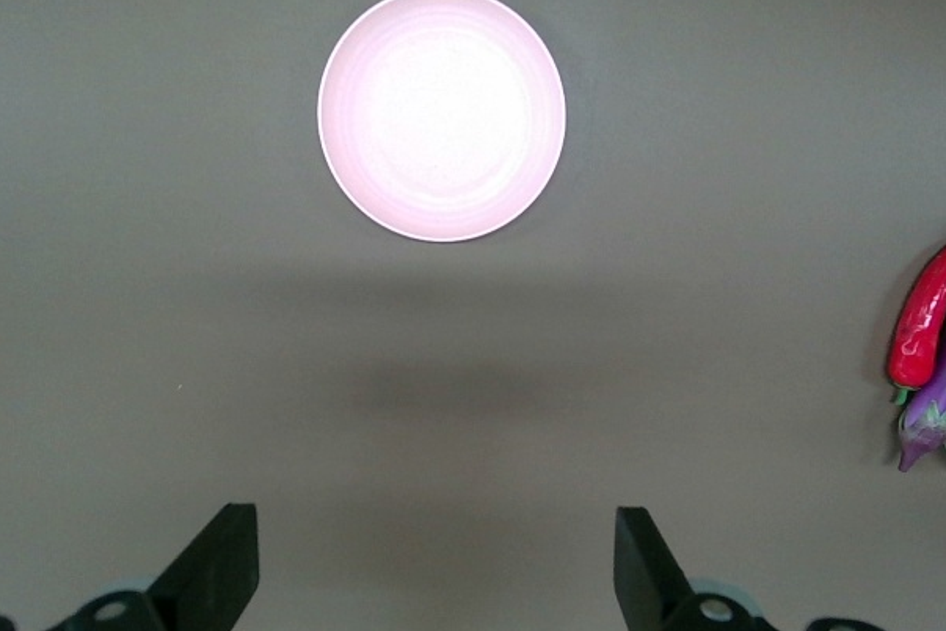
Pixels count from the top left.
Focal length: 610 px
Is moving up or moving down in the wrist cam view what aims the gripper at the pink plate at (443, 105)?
Move up in the image.

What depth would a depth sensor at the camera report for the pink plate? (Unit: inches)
The camera is 19.7 in from the pink plate.

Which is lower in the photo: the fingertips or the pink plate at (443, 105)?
The fingertips are lower in the photo.

